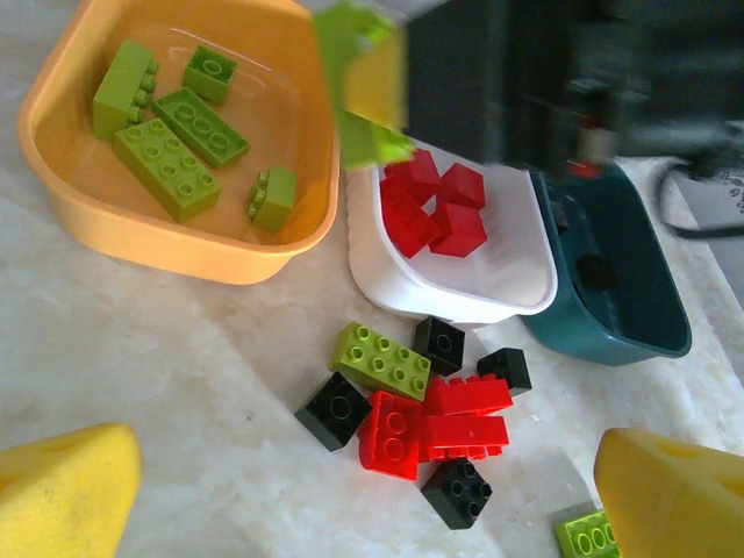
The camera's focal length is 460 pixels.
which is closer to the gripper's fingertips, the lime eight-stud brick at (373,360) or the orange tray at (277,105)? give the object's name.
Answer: lime eight-stud brick
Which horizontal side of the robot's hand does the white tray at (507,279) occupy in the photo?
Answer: right
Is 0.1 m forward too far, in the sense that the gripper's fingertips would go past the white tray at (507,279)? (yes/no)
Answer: no
